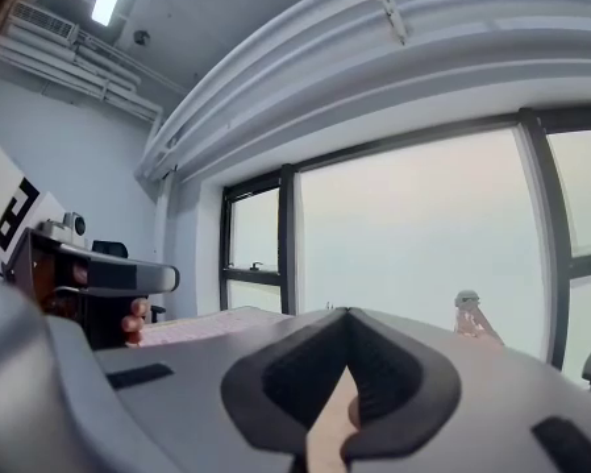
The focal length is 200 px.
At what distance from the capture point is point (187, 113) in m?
1.220

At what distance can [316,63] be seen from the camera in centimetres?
78.0

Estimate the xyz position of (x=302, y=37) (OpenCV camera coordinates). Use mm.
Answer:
(-29, -910, 670)

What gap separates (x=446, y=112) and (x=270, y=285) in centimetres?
173.5

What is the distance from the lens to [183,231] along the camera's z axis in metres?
2.217

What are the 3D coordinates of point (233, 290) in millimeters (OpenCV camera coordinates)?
(-640, 552, 2075)

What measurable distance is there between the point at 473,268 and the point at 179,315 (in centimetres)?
272.4

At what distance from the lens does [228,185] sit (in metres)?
2.154

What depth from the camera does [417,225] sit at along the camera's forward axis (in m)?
0.980

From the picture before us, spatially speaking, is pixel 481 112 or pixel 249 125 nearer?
pixel 481 112

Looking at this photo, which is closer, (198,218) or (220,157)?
(220,157)

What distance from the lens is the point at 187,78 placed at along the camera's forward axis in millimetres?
2170

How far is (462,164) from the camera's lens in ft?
2.649

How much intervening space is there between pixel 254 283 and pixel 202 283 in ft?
1.896

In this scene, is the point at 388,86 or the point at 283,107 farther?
the point at 283,107

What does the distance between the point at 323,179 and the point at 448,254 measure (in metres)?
1.006

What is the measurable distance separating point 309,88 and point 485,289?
153.5cm

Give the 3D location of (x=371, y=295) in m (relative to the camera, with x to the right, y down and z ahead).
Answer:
(0.454, 0.377, 1.150)

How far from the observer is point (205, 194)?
81.01 inches

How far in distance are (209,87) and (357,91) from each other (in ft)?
2.852

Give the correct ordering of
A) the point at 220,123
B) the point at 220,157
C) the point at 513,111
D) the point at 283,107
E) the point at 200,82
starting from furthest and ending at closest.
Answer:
the point at 220,157 → the point at 220,123 → the point at 283,107 → the point at 200,82 → the point at 513,111

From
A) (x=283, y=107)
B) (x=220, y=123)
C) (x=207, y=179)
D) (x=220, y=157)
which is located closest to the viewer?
(x=283, y=107)

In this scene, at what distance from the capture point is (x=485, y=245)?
2.393ft
